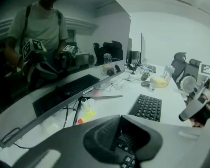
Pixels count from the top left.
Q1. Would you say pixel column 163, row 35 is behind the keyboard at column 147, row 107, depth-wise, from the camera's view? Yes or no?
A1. yes

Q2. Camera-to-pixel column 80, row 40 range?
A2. 14.8 centimetres

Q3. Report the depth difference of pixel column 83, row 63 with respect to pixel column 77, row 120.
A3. -5.2 centimetres

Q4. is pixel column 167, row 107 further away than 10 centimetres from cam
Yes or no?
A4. yes

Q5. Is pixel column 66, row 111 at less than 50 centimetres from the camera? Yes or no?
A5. yes

